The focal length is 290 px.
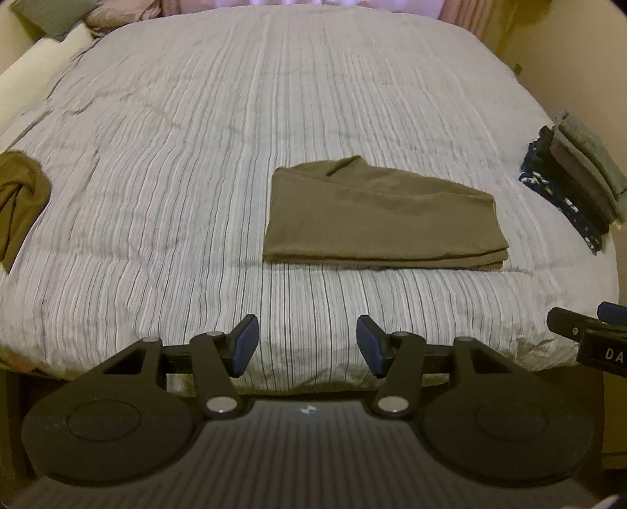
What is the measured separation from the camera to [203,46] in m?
0.763

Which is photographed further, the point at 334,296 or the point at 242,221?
the point at 242,221

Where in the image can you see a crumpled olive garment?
[19,195]

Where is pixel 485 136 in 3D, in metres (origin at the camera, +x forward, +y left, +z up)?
(0.624, -0.464, 0.299)

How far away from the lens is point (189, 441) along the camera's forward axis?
4.5 centimetres

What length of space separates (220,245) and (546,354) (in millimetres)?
645

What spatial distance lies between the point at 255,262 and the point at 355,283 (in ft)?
0.491

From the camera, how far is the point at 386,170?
51.6 centimetres

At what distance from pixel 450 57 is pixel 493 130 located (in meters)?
0.434

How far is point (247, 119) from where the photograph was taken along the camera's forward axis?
59.3cm

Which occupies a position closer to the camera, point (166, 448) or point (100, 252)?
point (166, 448)

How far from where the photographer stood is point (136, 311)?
36.4 cm

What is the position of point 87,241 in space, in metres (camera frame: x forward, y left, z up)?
(0.419, 0.405, 0.017)

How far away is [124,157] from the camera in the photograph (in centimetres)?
51.9

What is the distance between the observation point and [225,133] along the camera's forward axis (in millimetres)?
570

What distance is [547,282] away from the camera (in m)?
0.433

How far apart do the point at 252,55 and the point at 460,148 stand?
65.1 cm

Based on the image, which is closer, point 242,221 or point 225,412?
point 225,412
